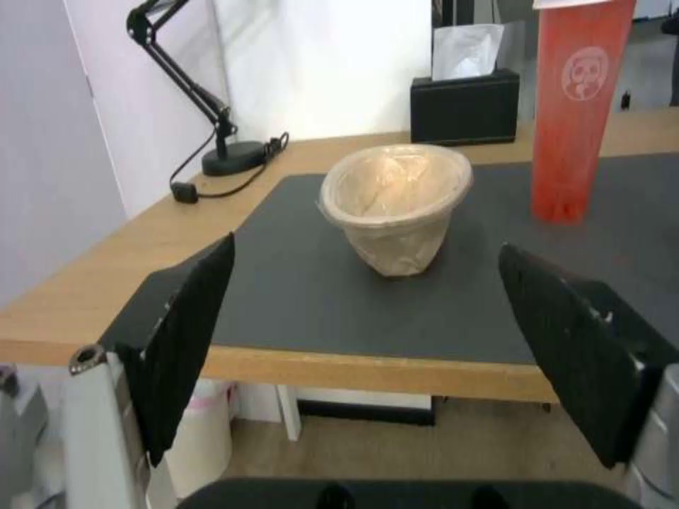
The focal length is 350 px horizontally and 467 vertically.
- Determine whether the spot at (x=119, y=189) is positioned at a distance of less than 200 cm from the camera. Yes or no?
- yes
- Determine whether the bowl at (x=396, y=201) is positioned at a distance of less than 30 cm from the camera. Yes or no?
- no
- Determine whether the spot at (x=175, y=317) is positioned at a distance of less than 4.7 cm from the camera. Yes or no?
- no
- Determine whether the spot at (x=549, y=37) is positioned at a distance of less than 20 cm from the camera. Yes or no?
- no
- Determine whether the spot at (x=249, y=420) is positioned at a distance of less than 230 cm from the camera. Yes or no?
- yes
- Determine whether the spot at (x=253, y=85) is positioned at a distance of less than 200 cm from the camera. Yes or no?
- yes
